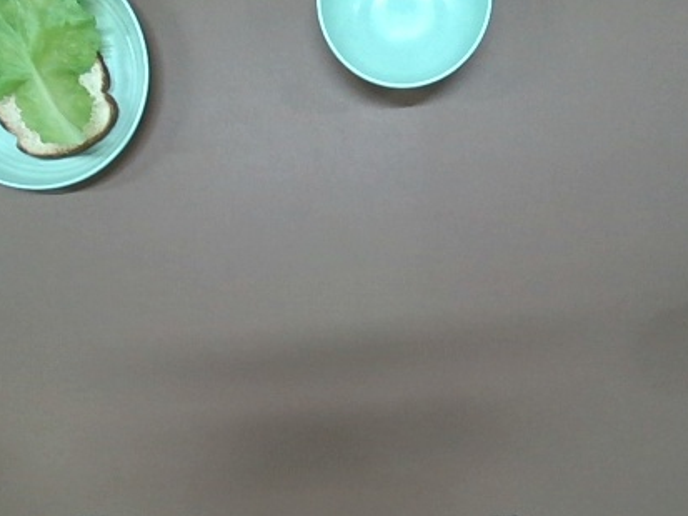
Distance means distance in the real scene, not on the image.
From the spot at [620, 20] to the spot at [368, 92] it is 8.7 inches.
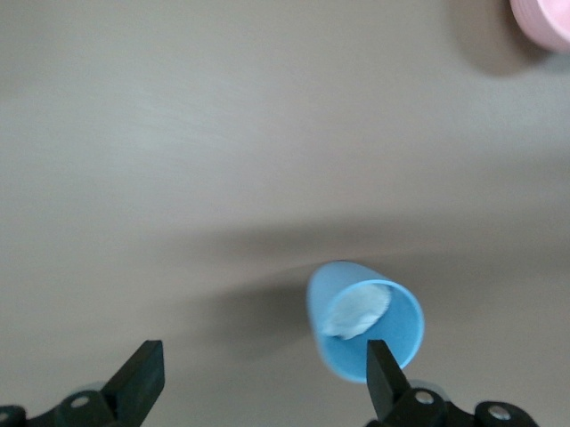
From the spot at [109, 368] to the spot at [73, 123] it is 9.1 inches.
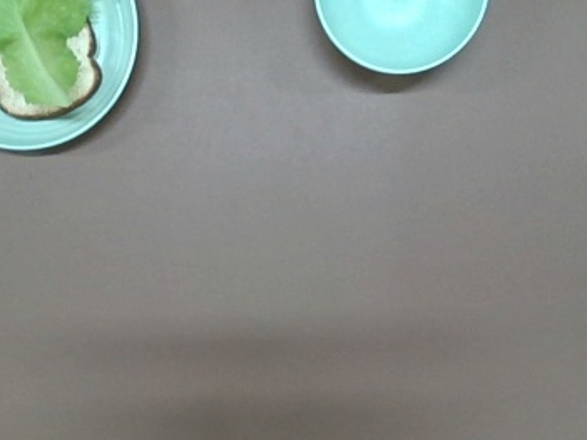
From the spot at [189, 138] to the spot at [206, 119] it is 0.8 inches.
